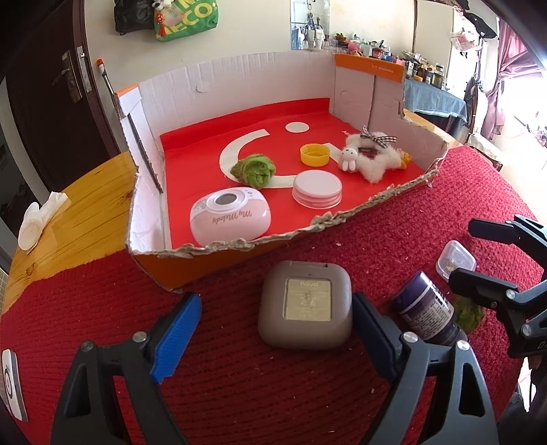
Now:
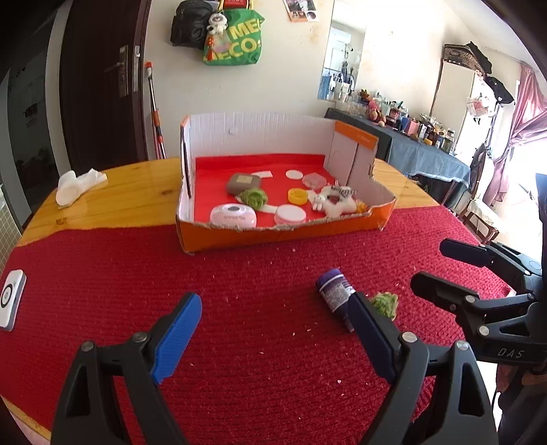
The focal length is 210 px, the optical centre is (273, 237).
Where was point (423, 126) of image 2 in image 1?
[409, 63]
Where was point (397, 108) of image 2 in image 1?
[378, 47]
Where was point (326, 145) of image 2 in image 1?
[328, 85]
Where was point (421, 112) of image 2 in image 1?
[403, 50]
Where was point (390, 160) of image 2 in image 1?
hidden
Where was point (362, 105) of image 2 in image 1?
[342, 49]
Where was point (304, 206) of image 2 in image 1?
[327, 167]
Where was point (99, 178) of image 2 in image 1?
[59, 201]
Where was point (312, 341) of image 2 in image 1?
hidden
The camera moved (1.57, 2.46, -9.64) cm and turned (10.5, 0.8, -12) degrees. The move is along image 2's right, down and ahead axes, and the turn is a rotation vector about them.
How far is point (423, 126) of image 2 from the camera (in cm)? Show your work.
Same point in image 1: (409, 63)
Lens distortion: too large to triangulate
Depth by eye ≈ 115.1 cm
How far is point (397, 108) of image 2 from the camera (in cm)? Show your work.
Same point in image 1: (378, 47)
Lens distortion: too large to triangulate
Depth by eye ≈ 115.5 cm
